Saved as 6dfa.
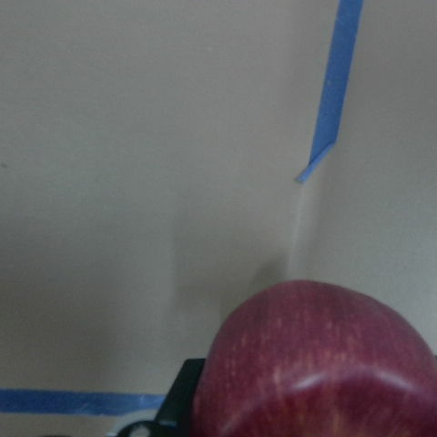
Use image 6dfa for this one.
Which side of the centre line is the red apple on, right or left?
right
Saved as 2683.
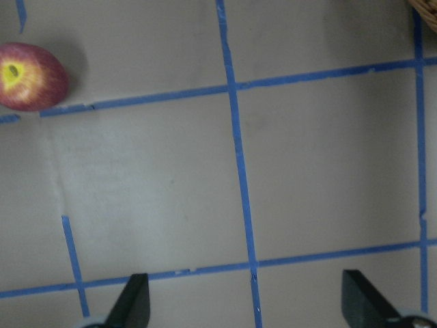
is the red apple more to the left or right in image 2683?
left
